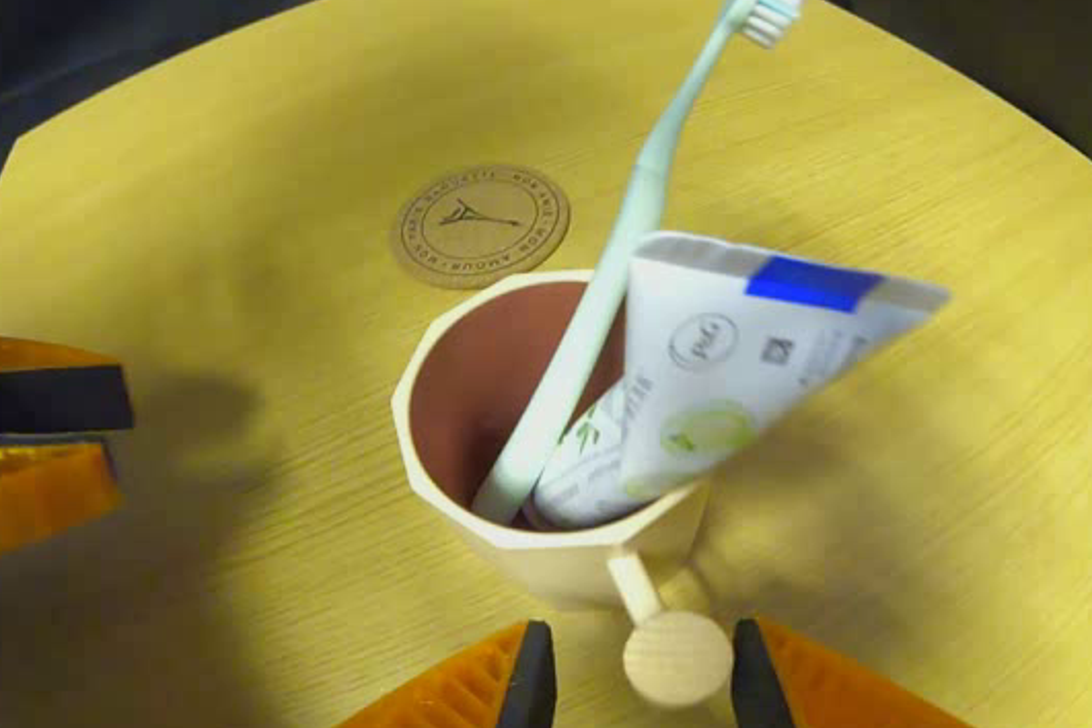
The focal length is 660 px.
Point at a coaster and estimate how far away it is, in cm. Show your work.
Location: (478, 227)
Edge pixels: (397, 252), (564, 194)
Apparent span = sqrt((564 - 397)^2 + (252 - 194)^2) = 177 px
Physical span ≈ 9.0 cm
Depth = focal length * physical span / apparent span = 660 * 9.0 / 177 = 33.6 cm
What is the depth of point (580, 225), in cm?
31.3
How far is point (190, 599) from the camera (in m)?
0.20
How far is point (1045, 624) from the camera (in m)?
0.18
